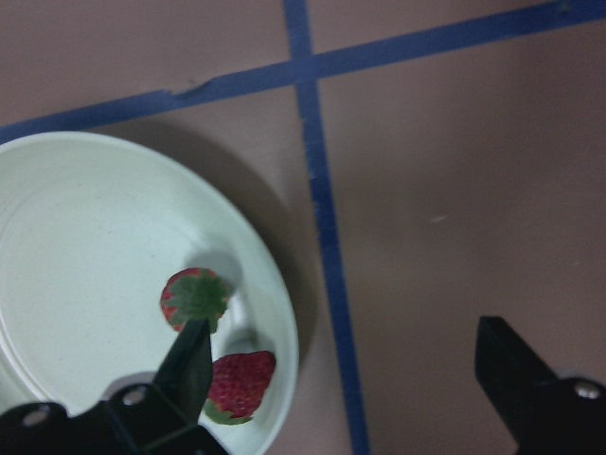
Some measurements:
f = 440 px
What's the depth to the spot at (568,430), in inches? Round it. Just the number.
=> 3
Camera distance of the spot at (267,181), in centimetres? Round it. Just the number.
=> 20
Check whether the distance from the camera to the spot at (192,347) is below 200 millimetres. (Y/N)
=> Y
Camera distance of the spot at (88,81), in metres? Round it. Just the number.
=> 0.20
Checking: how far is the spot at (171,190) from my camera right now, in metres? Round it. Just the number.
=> 0.20
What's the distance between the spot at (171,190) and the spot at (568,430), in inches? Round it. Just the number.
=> 7
